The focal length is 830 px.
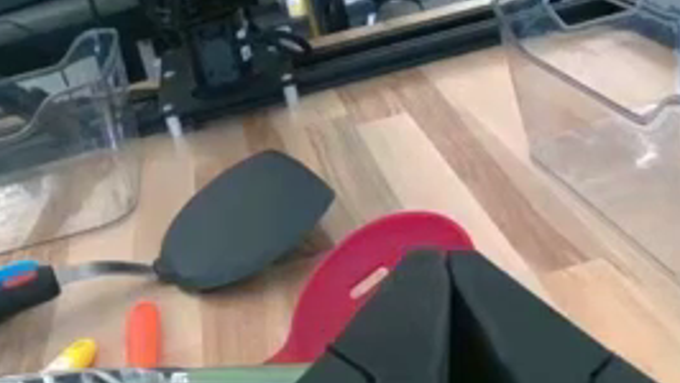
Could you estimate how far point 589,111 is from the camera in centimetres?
43.5

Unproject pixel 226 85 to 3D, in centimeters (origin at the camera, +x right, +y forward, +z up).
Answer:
(-10.2, 75.3, 9.7)

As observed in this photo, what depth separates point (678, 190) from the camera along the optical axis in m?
0.37

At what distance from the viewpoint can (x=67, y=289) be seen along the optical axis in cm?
52.5

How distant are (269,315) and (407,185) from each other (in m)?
0.15

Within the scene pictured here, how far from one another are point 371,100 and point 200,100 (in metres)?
0.16

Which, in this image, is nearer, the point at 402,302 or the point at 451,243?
the point at 402,302

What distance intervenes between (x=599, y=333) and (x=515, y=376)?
0.34 meters

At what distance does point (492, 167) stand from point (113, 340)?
0.859 feet

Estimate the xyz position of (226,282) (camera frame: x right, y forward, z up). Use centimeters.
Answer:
(-6.4, 47.7, -5.1)

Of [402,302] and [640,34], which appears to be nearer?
[402,302]

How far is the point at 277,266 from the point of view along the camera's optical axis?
19.50 inches

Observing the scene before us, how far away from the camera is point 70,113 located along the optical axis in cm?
56.9

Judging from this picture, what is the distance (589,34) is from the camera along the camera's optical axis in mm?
630

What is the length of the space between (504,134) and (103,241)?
29.2cm

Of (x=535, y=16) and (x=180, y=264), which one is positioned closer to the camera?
(x=180, y=264)

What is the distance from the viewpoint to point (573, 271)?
1.411ft

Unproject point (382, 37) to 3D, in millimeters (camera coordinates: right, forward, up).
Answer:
(42, 810, 153)

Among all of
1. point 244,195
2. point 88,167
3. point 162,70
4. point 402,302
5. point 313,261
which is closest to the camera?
point 402,302

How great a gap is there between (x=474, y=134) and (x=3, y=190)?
334 millimetres

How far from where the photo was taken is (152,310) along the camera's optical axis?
1.567 feet

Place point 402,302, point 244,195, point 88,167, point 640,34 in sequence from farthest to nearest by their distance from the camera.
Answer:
point 640,34 > point 88,167 > point 244,195 > point 402,302

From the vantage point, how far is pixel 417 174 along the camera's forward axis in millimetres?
570
